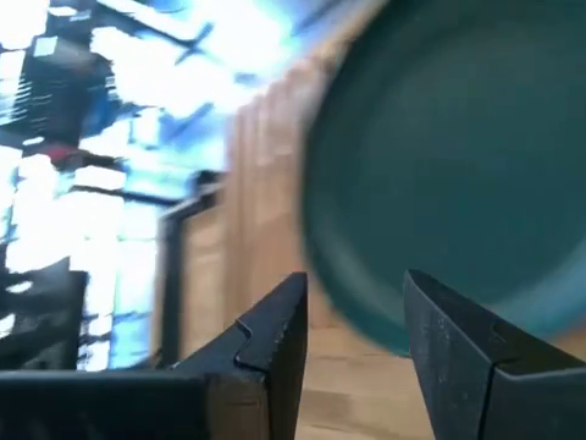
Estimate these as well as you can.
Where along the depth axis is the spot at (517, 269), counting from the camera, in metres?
It's 0.179 m away.
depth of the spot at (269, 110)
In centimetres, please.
Roughly 38.9 cm.
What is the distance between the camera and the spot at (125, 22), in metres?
Depth: 3.111 m.
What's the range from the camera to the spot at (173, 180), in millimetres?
Roughly 3285 mm from the viewpoint.
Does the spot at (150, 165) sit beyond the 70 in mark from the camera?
yes
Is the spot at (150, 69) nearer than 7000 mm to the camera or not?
yes
